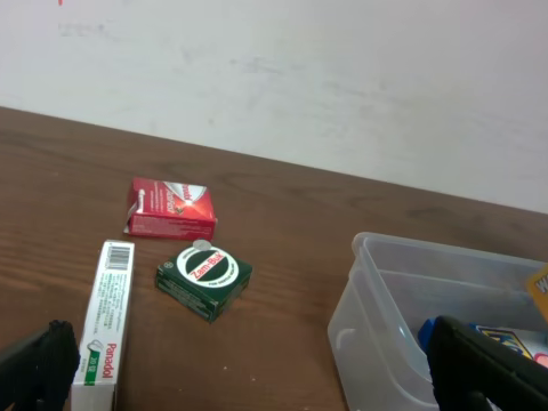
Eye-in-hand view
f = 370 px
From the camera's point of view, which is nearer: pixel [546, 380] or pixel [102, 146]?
Pixel [546, 380].
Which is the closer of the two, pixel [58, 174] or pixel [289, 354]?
Pixel [289, 354].
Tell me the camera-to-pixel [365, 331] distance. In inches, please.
10.6 inches.
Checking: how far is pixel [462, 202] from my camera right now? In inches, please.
27.9 inches.
